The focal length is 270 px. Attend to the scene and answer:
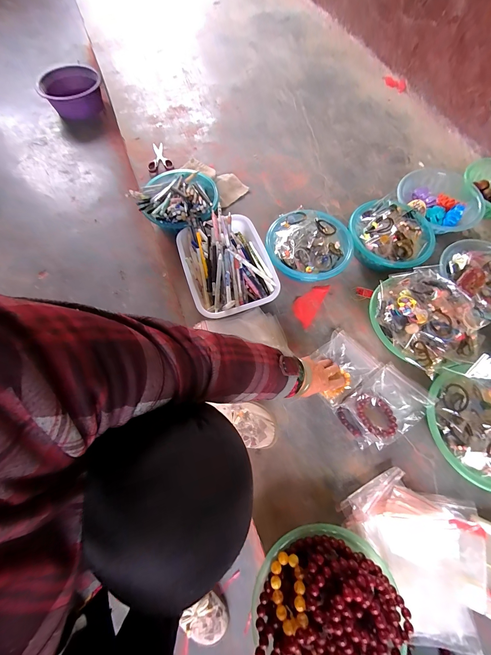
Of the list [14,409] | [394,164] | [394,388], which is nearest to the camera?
[14,409]

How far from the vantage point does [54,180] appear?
126.4 cm

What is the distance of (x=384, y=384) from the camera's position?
2.025 ft

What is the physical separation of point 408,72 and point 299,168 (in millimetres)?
746

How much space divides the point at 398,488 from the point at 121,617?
549 mm

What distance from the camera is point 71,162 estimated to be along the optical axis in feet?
4.21

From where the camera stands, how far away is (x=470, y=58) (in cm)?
90.8

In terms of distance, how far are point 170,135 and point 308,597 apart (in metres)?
1.34

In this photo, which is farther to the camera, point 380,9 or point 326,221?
point 380,9

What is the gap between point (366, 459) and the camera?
0.58m

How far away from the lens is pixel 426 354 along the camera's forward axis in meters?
0.58

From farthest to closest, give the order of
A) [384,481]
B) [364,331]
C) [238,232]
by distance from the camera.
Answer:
[238,232]
[364,331]
[384,481]

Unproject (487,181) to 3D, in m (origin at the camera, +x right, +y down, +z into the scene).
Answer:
(0.780, -0.470, 0.860)

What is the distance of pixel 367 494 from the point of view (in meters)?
0.53

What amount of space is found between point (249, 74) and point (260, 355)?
133.9 centimetres

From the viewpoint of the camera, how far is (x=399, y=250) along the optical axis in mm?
695

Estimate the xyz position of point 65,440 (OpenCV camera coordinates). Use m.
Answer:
(-0.104, 0.065, 0.155)

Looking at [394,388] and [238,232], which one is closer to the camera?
[394,388]

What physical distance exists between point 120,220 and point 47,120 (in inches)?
35.27

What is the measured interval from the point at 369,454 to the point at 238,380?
42.1cm

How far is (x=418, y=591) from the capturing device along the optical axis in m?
0.47

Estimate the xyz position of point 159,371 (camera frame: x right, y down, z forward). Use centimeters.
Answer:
(-7.6, 3.8, 23.4)

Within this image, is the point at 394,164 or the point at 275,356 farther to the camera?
the point at 394,164
